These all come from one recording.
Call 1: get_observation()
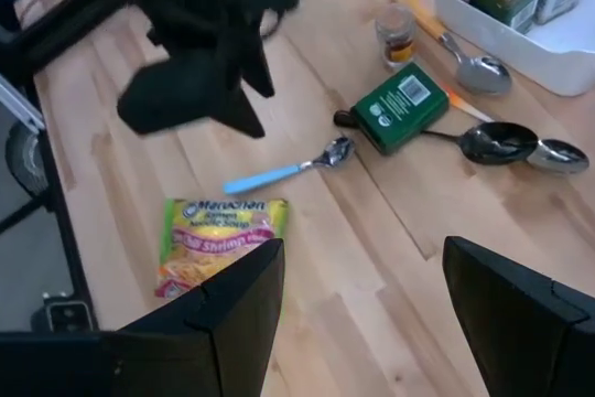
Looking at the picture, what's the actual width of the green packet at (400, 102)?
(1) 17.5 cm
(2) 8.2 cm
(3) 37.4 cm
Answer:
(2)
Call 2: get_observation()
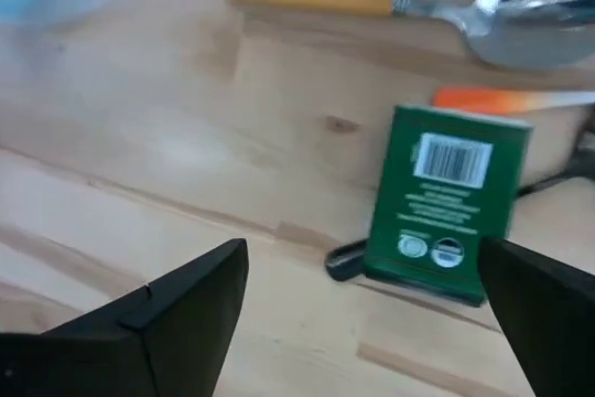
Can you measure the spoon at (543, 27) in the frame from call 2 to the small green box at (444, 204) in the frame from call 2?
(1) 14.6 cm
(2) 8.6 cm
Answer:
(2)
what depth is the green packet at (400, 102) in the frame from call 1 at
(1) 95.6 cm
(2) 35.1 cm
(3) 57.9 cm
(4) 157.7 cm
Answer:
(2)
